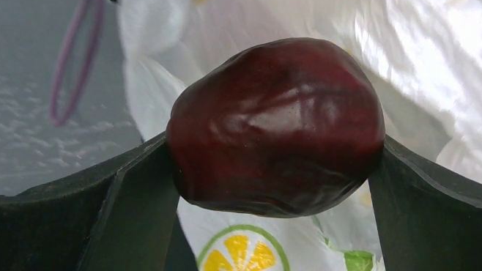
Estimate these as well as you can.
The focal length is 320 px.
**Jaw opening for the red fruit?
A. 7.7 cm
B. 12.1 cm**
A

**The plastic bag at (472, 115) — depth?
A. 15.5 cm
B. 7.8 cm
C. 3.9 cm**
A

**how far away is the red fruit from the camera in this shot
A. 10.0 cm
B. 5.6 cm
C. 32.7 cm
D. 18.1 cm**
A

